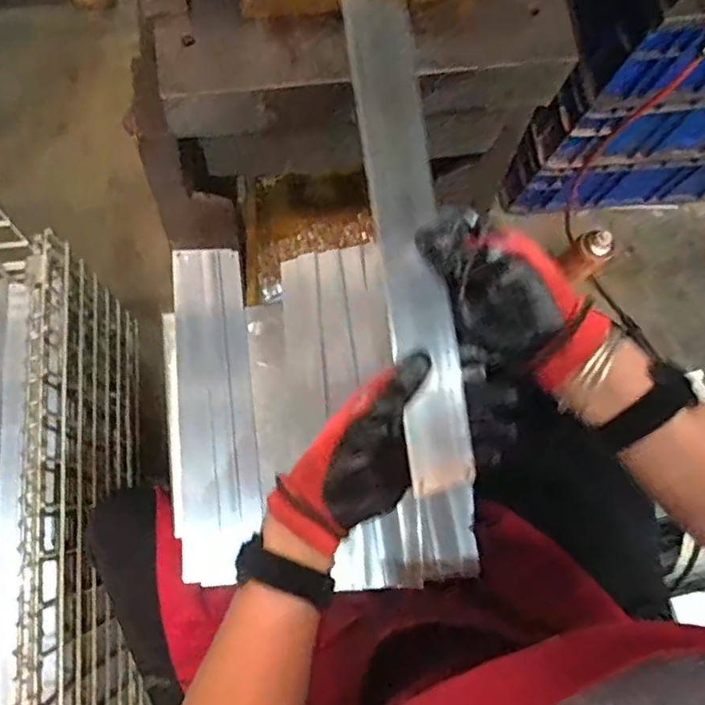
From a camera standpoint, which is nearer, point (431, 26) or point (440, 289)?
point (440, 289)

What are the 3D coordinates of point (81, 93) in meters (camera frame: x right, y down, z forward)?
(-0.557, -0.525, 1.219)

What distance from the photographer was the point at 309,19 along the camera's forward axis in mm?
534

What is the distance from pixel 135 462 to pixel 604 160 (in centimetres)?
96.8

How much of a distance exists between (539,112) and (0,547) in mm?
1055

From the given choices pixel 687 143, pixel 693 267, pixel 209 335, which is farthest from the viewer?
pixel 693 267

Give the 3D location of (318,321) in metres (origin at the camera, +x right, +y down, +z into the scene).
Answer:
(-0.037, -0.029, 0.616)

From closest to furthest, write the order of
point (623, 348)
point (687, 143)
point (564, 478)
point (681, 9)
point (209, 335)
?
point (623, 348) → point (564, 478) → point (209, 335) → point (681, 9) → point (687, 143)

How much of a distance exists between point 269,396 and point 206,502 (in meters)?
0.12

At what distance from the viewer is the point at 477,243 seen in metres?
0.41

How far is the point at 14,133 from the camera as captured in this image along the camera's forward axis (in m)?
1.21

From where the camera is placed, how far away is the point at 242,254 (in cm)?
99.7

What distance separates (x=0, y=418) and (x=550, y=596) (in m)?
0.64

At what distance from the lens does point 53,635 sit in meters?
0.62

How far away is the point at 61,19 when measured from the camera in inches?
48.54

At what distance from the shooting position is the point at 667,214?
1.39 meters

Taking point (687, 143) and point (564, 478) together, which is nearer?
point (564, 478)

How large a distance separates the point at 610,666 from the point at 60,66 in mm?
1401

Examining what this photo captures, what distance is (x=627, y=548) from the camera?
519mm

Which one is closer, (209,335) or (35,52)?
(209,335)

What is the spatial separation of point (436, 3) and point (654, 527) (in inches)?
18.37

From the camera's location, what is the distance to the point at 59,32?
1.23 m

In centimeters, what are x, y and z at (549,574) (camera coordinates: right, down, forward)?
(15.5, 18.0, 50.1)
